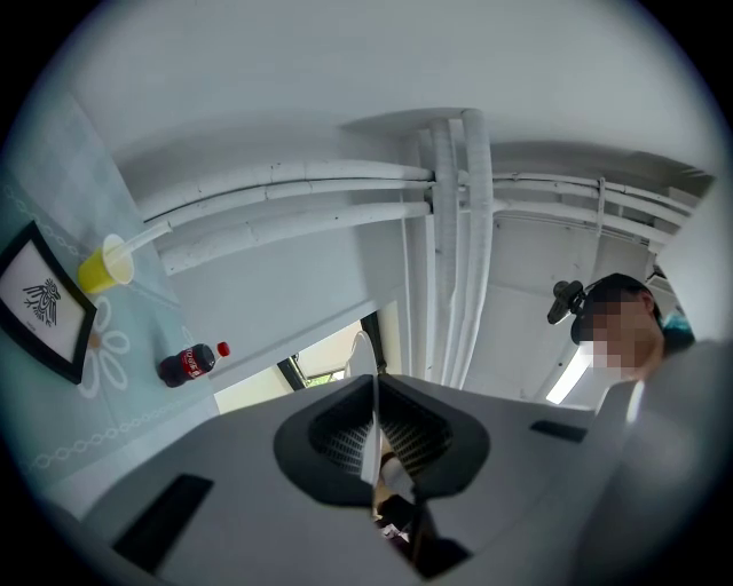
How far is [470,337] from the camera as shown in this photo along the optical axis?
1110 millimetres

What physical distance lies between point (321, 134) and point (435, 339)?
1.57 metres

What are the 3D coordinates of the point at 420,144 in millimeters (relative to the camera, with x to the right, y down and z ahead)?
(328, -928, 878)

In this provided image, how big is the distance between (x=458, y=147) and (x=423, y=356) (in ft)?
5.94

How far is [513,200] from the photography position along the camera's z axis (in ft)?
3.52

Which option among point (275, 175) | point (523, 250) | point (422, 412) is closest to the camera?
point (422, 412)

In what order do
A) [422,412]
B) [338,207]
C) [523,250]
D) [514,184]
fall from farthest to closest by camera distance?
[523,250] → [514,184] → [338,207] → [422,412]

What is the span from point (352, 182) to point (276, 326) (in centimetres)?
75.2

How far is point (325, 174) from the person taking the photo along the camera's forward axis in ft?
1.81

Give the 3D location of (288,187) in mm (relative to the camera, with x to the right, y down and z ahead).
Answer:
(-268, -347, 495)

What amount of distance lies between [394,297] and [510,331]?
1.88m

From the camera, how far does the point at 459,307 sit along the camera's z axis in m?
1.19

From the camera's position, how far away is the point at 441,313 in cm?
121.3

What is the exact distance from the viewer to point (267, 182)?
1.479 ft

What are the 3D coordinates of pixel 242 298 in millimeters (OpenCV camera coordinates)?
(-561, 30, 670)

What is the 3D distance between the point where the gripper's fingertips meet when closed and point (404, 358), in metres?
1.65

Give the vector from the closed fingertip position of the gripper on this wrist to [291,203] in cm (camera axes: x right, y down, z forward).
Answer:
(-29.5, -38.2, 46.3)

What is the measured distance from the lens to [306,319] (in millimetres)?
895

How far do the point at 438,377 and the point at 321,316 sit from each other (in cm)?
132.2

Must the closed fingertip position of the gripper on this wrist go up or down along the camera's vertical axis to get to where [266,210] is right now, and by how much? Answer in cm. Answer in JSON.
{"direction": "up", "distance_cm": 32.8}

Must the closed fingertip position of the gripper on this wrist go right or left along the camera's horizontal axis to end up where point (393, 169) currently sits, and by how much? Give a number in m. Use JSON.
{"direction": "right", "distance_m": 0.108}

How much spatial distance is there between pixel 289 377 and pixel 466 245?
1602 millimetres

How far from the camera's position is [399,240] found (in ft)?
3.86

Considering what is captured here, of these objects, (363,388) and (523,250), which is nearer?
(363,388)

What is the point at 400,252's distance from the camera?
3.966 feet

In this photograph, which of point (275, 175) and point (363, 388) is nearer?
point (363, 388)

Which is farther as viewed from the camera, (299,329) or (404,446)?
(299,329)
